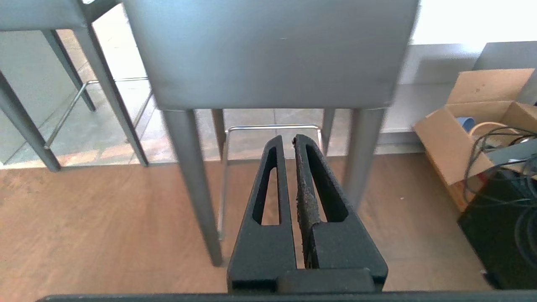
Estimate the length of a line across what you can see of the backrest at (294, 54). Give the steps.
Physical span ≈ 35.1 cm
Opposite edges: (140, 54), (404, 54)
Span in the image = 404 − 140 = 264 px
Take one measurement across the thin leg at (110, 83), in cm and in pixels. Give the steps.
Physical span ≈ 43.9 cm
Opposite edges: (82, 27), (143, 150)
Span in the image = √((143 − 82)² + (150 − 27)²) = 137 px
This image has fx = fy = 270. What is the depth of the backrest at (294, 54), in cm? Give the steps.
Depth = focal length × physical span / span in the image = 270 × 35.1 / 264 = 35.9 cm
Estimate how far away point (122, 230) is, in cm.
84.4
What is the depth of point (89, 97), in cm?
126.4
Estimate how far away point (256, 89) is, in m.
0.39
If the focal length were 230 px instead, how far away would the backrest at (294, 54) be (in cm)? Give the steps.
Depth = focal length × physical span / span in the image = 230 × 35.1 / 264 = 30.6 cm
